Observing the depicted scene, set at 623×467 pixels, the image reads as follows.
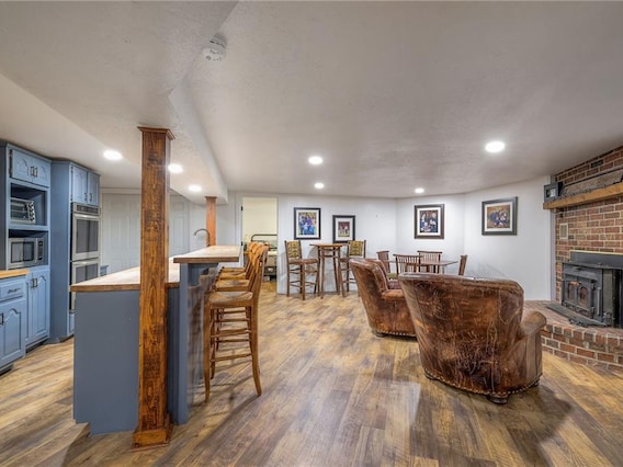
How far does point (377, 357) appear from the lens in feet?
9.36

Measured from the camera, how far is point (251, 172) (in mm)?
4072

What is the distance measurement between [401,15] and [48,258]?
4142mm

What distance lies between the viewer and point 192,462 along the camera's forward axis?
158cm

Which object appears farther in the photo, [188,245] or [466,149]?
[188,245]

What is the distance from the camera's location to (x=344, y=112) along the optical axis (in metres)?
2.03

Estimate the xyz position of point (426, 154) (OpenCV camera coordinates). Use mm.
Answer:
(1241, -859, 3011)

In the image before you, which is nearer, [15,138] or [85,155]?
[15,138]

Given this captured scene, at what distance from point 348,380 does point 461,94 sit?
230cm

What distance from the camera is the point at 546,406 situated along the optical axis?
1970 mm

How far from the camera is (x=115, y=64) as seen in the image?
46.4 inches

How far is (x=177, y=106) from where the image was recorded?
161 centimetres

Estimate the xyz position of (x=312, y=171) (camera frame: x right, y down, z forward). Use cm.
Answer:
(2, -86, 392)

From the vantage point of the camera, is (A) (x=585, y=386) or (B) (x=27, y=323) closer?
(A) (x=585, y=386)

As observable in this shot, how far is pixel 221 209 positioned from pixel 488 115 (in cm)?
501

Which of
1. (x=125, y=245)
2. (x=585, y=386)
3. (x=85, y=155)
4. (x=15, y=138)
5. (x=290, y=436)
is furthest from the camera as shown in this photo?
(x=125, y=245)

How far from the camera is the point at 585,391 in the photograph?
2.14m

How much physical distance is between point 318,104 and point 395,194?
4.48 meters

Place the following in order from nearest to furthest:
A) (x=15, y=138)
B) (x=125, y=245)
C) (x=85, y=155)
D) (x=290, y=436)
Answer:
(x=290, y=436) < (x=15, y=138) < (x=85, y=155) < (x=125, y=245)

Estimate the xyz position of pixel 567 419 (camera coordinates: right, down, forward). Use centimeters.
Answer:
(171, 124, 182)

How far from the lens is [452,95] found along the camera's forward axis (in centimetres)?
174

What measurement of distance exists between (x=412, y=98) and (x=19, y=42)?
1841 millimetres

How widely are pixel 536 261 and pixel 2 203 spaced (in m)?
6.45
